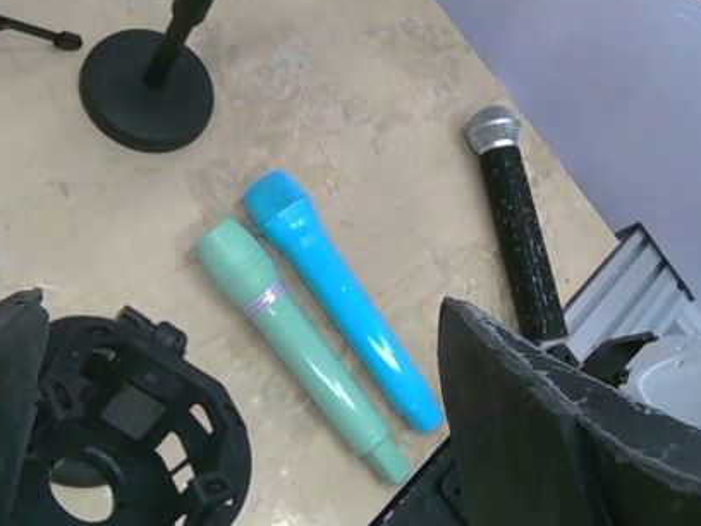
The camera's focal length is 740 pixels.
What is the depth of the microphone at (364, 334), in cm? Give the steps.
Real size: about 23.6 cm
Opposite edges: (261, 180), (428, 430)
Size in pixels = sqrt((428 - 261)^2 + (430 - 180)^2) = 301 px
Distance from the camera = focal length * real size / size in pixels = 740 * 23.6 / 301 = 58.0 cm
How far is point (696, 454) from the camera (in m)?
0.075
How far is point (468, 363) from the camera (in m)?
0.124
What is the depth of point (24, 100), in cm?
56.2
